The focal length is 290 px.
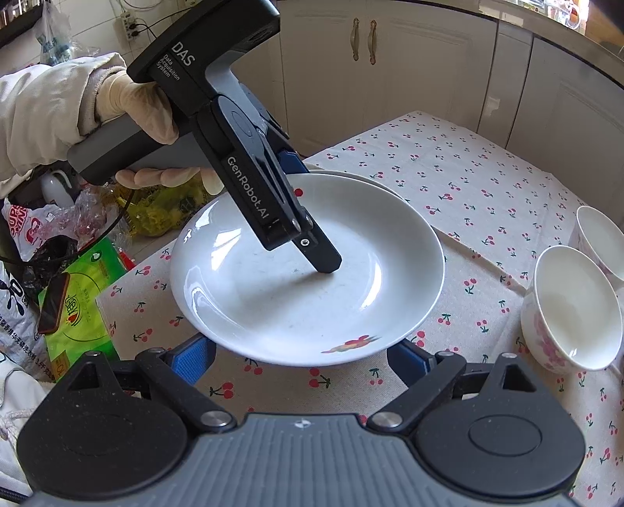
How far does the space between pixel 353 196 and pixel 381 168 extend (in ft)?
0.57

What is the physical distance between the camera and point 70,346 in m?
0.42

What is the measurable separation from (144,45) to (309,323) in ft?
5.67

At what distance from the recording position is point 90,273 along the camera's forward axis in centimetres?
53.7

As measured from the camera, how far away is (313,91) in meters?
0.89

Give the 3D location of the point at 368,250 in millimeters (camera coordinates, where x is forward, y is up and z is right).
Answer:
(178, 11, 40)

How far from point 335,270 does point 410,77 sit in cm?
73.4

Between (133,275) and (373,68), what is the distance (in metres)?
0.81

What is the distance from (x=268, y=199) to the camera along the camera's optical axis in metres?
0.13

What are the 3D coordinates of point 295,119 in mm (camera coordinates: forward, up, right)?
(1055, 595, -32)

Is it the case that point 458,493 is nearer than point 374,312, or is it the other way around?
point 458,493

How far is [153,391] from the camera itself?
7.0 centimetres

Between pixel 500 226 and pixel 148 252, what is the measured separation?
3.566 ft

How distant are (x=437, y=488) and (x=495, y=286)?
0.24 metres

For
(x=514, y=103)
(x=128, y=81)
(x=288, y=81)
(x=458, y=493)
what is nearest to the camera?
(x=458, y=493)

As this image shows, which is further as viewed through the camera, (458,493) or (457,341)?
(457,341)

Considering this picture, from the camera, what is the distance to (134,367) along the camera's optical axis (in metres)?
0.08

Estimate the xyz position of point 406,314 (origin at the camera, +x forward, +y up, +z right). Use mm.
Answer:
(132, -22, 49)

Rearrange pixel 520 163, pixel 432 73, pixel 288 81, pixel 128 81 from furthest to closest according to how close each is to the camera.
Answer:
1. pixel 288 81
2. pixel 432 73
3. pixel 520 163
4. pixel 128 81

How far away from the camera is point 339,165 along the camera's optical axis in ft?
1.13

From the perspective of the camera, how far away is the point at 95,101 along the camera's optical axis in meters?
0.14

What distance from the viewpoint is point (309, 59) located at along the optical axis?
31.60 inches

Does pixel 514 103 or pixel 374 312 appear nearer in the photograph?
pixel 374 312
